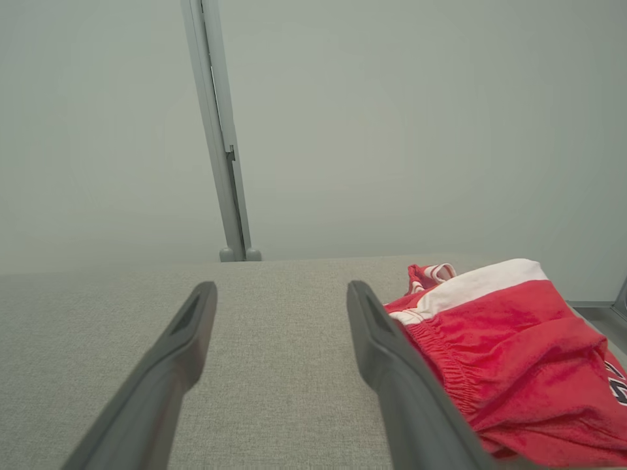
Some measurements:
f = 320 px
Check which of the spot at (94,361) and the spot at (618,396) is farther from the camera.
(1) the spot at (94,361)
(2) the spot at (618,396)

1

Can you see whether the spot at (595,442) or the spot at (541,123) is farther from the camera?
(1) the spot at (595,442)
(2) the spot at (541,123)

2

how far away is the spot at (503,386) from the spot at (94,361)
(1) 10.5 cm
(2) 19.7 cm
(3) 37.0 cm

3

